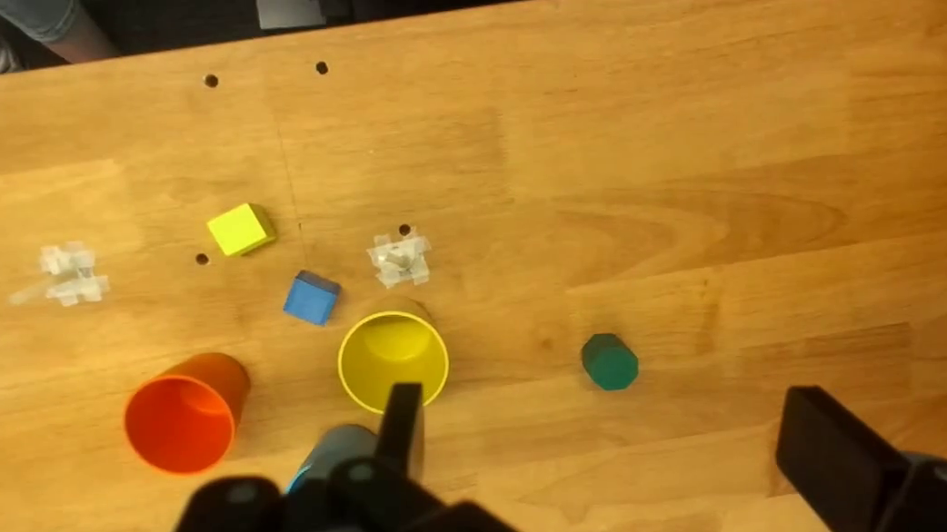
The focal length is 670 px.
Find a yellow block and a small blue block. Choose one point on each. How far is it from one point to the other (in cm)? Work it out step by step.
Yellow block: at (239, 228), depth: about 49.0 cm
Small blue block: at (312, 298), depth: about 50.9 cm
Difference across the image: about 7.0 cm
Depth difference = 50.9 - 49.0 = 1.9 cm
Straight-line distance = sqrt(difference across the image^2 + depth difference^2) = sqrt(7.0^2 + 1.9^2) = 7.3 cm
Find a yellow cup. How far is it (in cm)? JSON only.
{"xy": [393, 352], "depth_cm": 55.5}
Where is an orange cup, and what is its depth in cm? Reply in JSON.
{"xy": [183, 411], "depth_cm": 54.0}
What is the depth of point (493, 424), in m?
0.58
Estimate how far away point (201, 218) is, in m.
0.52
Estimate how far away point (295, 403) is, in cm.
56.4
